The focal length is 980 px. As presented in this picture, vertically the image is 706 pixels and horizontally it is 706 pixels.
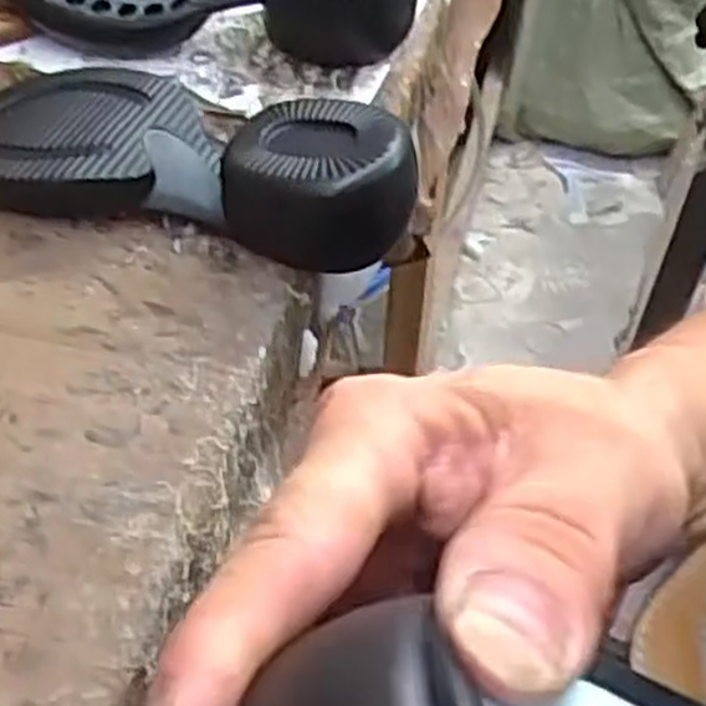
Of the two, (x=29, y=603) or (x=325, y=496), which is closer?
(x=325, y=496)

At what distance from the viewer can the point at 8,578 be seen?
0.363m

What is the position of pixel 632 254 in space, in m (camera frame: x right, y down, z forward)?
(0.420, -0.150, 1.492)

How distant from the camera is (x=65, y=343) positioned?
43.9cm

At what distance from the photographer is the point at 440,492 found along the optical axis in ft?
0.617

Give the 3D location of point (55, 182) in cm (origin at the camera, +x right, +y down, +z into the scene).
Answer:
(-14.4, -8.2, 46.5)

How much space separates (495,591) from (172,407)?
0.963 ft

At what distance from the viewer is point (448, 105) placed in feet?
2.305

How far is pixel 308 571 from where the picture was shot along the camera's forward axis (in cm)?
15.7

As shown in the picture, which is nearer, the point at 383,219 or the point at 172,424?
the point at 172,424

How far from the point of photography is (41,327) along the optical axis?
17.54 inches

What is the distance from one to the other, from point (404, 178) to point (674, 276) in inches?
9.14

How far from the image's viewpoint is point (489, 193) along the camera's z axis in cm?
156.2

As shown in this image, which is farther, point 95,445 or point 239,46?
point 239,46

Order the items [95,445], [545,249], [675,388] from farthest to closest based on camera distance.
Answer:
1. [545,249]
2. [95,445]
3. [675,388]

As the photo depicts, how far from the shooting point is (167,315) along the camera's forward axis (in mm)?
452

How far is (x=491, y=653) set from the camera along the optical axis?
0.131 metres

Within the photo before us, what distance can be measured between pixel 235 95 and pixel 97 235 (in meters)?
0.134

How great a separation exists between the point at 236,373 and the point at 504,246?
1.108m

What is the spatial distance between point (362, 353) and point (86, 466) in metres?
0.949

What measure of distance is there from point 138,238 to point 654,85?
1286mm

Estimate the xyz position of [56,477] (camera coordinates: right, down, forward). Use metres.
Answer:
(-0.118, 0.050, 0.390)

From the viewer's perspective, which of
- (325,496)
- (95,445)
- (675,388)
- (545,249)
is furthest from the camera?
(545,249)
